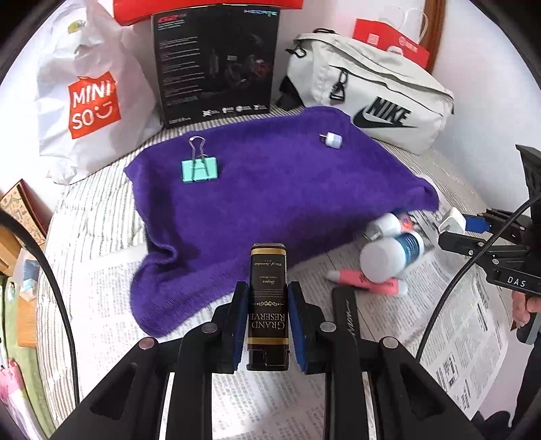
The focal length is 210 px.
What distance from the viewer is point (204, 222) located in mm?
203

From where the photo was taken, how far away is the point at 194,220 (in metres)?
0.203

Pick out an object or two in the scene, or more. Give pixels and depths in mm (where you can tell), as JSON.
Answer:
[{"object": "Miniso bag", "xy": [88, 102]}, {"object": "black box", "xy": [216, 64], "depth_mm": 254}, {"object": "teal binder clip", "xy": [200, 169], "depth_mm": 230}, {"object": "purple towel", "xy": [271, 190], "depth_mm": 233}, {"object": "pink tube", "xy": [367, 283], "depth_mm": 169}, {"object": "small white cap", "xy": [333, 139], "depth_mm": 285}]

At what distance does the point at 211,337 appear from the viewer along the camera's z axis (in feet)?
0.234

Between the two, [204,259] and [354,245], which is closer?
[204,259]

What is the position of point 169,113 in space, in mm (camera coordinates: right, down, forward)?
(-175, -218, 296)

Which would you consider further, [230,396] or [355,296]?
[355,296]

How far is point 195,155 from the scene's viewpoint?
23.3cm

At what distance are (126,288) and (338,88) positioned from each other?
419mm

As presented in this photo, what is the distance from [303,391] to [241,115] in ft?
1.413

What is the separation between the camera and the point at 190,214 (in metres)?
0.207

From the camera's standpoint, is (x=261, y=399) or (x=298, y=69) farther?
(x=298, y=69)

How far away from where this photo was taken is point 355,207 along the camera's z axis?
0.749 feet

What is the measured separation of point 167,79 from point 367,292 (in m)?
0.411

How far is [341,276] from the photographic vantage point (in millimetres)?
173

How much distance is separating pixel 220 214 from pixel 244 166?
0.084m

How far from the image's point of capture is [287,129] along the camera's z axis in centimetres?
29.6

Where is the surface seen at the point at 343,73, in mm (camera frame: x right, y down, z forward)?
(134, -284, 266)
